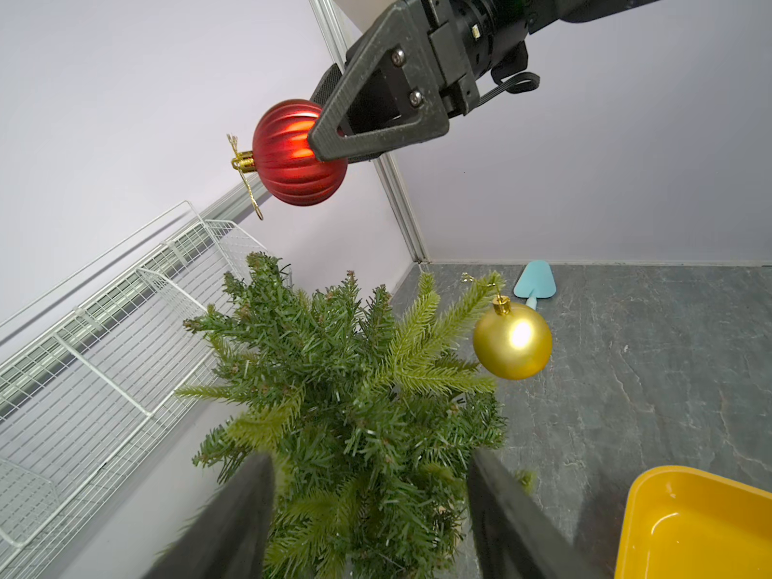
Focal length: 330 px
Operator: In a copy of this image mirrored top-to-bottom, is the red bauble at column 303, row 179 to the right or left of the matte gold bauble at column 512, row 338?
Robot: left
Operator: Would pushing the matte gold bauble at column 512, row 338 toward the red bauble at column 303, row 179 send it rightward in this image?
Robot: no
